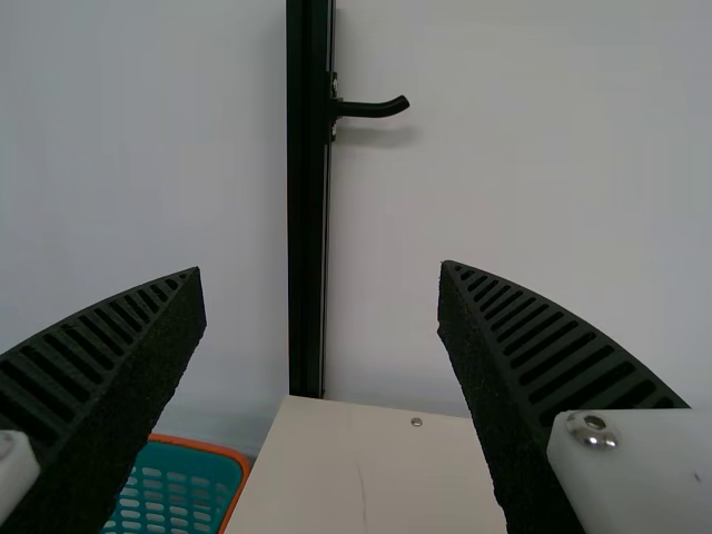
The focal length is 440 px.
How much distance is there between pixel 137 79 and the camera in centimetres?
48.8

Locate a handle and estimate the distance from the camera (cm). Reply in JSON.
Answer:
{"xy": [373, 108], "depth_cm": 45.2}

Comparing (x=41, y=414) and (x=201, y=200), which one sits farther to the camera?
(x=201, y=200)

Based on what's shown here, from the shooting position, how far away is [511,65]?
451 millimetres

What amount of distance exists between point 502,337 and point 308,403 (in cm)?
49.4

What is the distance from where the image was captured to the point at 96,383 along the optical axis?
0.269 feet

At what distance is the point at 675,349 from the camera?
540 millimetres

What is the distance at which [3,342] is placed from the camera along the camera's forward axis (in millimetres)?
660

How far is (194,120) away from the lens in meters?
0.498

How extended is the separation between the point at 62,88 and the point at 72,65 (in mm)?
31

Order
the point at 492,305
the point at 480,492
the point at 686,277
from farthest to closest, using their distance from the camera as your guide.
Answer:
the point at 686,277 > the point at 480,492 > the point at 492,305

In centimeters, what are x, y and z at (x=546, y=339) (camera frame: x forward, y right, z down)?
(9.1, 4.0, 1.7)

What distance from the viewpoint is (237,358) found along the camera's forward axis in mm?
616

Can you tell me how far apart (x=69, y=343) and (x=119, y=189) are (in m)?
0.520

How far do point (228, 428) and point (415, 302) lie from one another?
0.361m

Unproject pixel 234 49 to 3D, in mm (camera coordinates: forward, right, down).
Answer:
(465, -132, -227)

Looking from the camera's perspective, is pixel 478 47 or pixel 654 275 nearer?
pixel 478 47

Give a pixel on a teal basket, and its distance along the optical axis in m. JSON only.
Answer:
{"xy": [184, 490], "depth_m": 0.549}

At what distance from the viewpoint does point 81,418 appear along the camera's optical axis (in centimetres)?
7.4
